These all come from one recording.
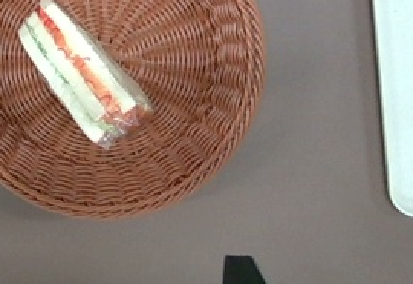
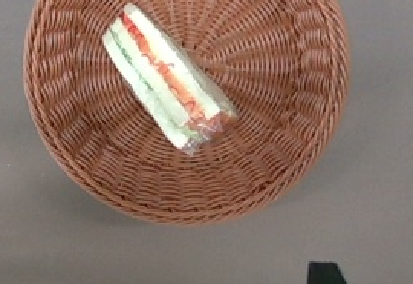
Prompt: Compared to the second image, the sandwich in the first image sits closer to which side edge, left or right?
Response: left

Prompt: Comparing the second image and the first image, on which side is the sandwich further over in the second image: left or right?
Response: right

